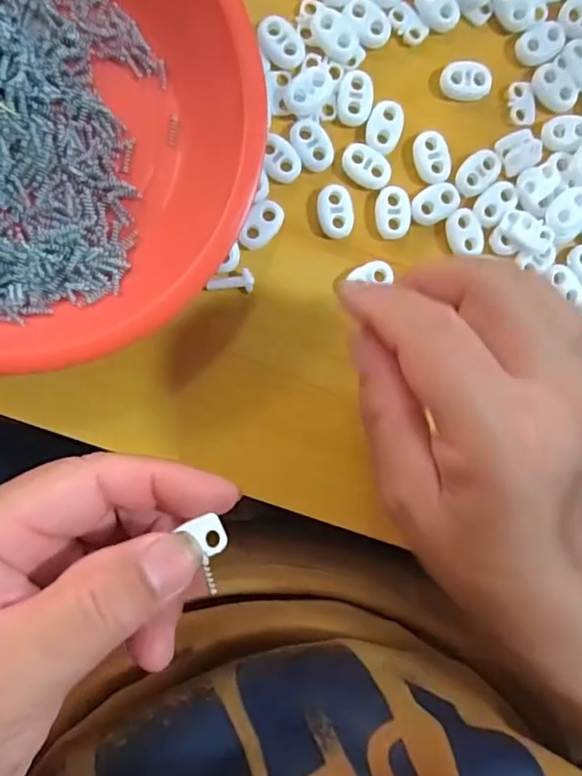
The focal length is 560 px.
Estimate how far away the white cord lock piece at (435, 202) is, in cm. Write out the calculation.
Opposite edges: (412, 217), (459, 194)
True span ≈ 2.3 cm
Apparent span = √((459 - 412)² + (217 - 194)²) = 52 px
Depth = focal length × true span / apparent span = 560 × 2.3 / 52 = 24.8 cm
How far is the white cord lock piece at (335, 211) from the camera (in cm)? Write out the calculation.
Opposite edges: (335, 184), (335, 239)
True span ≈ 2.4 cm
Apparent span = 239 - 184 = 55 px
Depth = focal length × true span / apparent span = 560 × 2.4 / 55 = 24.4 cm
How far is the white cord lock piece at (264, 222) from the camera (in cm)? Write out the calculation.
Opposite edges: (273, 201), (251, 250)
True span ≈ 2.3 cm
Apparent span = √((273 - 251)² + (250 - 201)²) = 54 px
Depth = focal length × true span / apparent span = 560 × 2.3 / 54 = 23.9 cm
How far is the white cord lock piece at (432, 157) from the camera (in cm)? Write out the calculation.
Opposite edges: (431, 130), (431, 185)
True span ≈ 2.4 cm
Apparent span = 185 - 130 = 55 px
Depth = focal length × true span / apparent span = 560 × 2.4 / 55 = 24.4 cm
